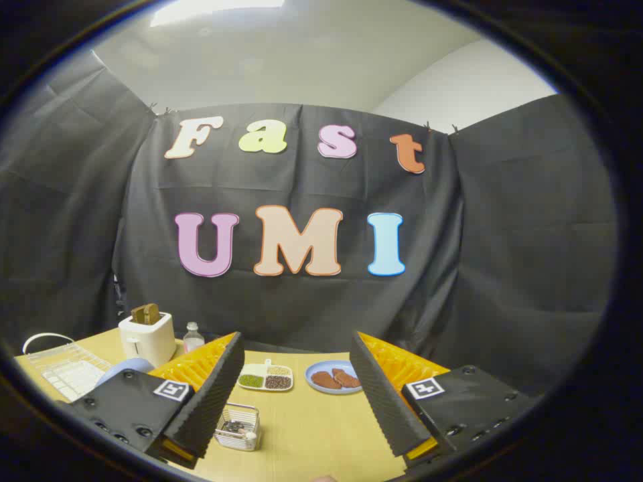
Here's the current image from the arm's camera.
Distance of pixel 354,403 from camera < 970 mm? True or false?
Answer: true
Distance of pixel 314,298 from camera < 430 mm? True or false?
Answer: false
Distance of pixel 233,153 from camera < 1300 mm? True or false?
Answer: true
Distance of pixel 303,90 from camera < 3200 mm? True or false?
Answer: true
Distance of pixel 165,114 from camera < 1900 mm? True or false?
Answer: true
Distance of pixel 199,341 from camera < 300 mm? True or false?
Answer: false
